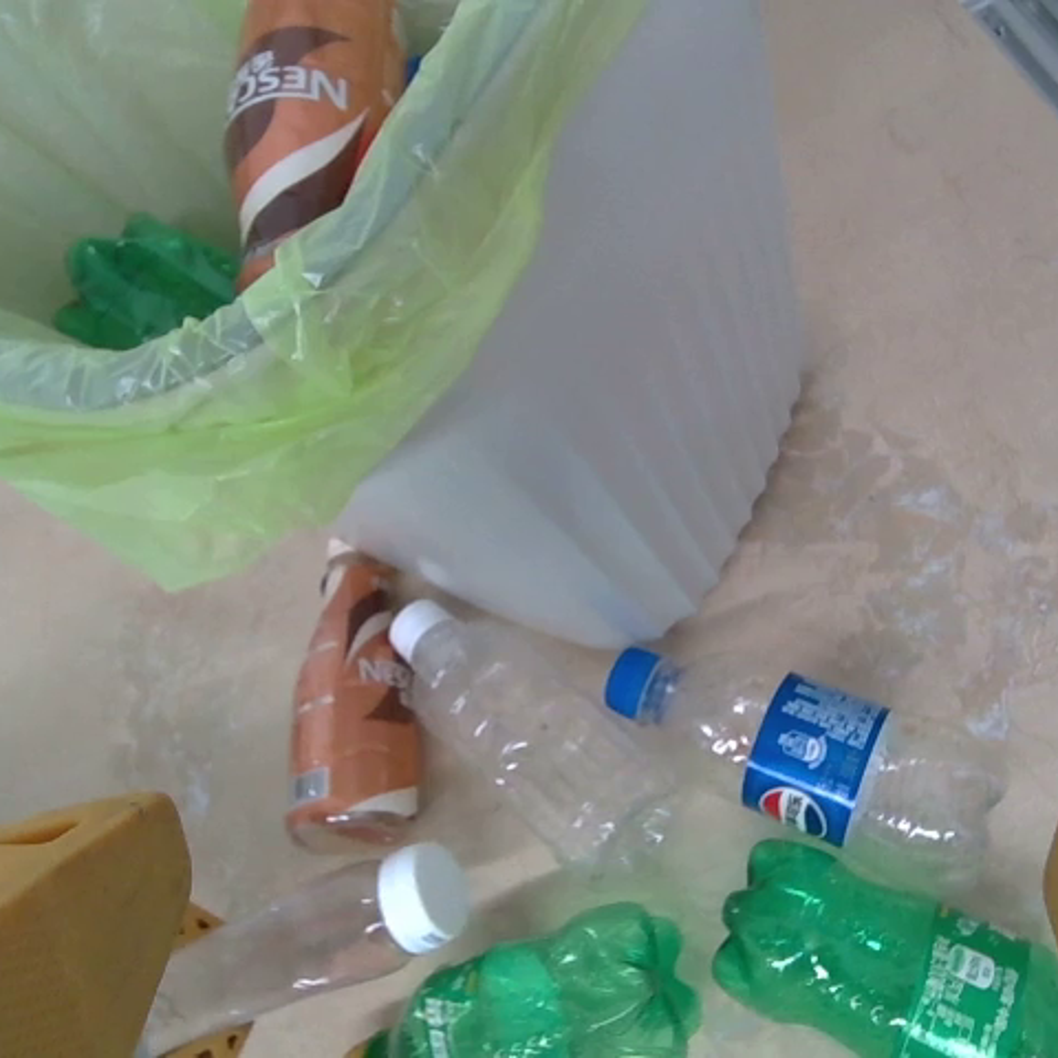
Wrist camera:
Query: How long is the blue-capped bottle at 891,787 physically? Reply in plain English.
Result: 0.152 meters or so.
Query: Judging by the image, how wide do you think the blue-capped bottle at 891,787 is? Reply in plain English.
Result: The blue-capped bottle at 891,787: about 0.053 meters.
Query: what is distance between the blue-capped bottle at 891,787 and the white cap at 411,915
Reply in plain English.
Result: It's about 0.183 meters.
